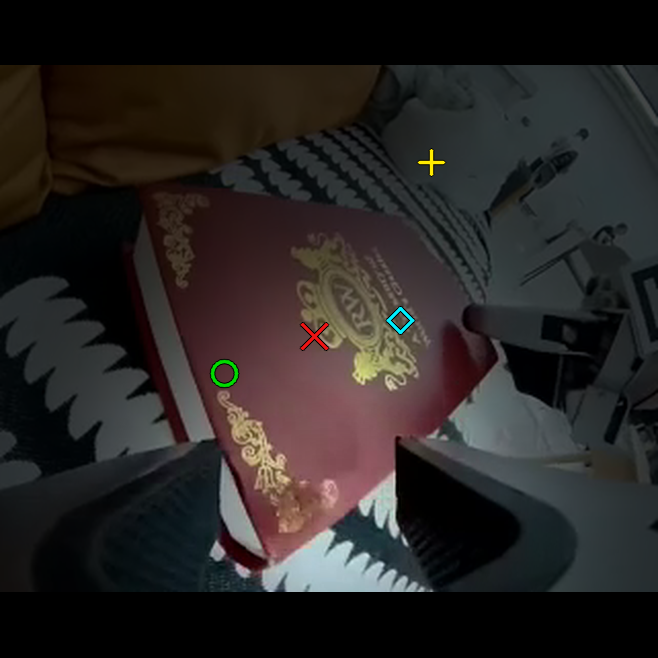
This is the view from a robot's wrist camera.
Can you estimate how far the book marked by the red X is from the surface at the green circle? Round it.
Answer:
5 cm
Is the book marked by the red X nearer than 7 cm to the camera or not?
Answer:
Nope
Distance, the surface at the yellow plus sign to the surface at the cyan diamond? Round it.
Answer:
37 cm
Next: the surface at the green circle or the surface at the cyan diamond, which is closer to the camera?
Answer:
The surface at the green circle
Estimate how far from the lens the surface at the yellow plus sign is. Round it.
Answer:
44 cm
